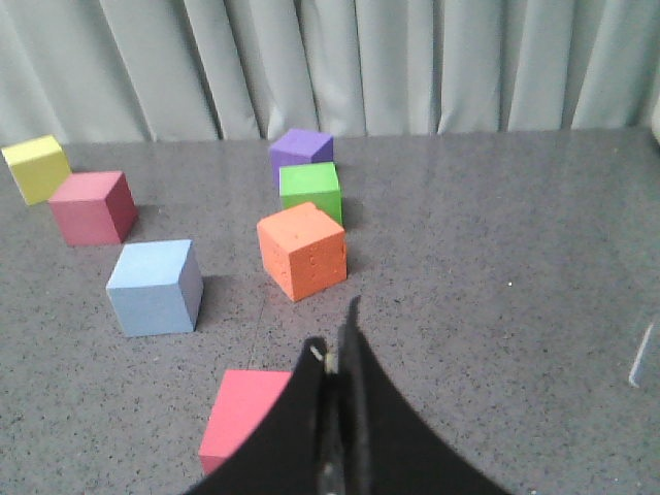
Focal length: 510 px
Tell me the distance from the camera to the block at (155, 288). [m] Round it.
0.42 metres
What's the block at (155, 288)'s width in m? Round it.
0.09 metres
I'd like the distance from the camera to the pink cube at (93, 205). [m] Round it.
0.53 metres
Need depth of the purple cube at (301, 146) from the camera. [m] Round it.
0.60 metres
